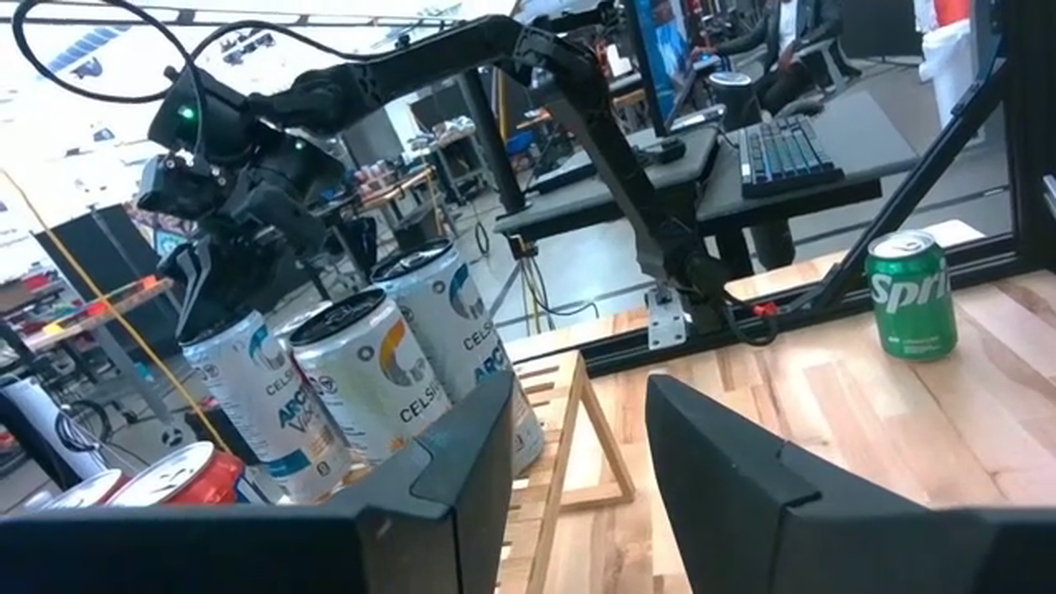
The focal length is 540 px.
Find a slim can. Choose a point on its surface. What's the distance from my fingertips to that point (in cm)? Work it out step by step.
Where the fingertips would meet: at (582, 395), depth ≈ 11.0 cm
Slim can: at (357, 352), depth ≈ 25.6 cm
Ahead = object depth − fingertip depth = 25.6 − 11.0 = 14.6 cm
Right of the fingertips ≈ -9.4 cm
Down from the fingertips ≈ 0.5 cm
Distance = √(ahead² + right² + down²) = √(14.6² + (-9.4)² + 0.5²) = 17.4 cm
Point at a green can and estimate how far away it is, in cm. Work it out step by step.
Location: (908, 271)
Edges: (899, 231), (924, 360)
Size in pixels = √((924 − 899)² + (360 − 231)²) = 131 px
Physical size ≈ 13.3 cm
Distance from the camera = focal length × physical size ÷ size in pixels = 540 × 13.3 ÷ 131 = 54.8 cm
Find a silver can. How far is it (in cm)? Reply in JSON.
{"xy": [261, 393], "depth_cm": 38.5}
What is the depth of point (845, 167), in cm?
89.9
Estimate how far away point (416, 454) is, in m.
0.070
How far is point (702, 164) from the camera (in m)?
1.030
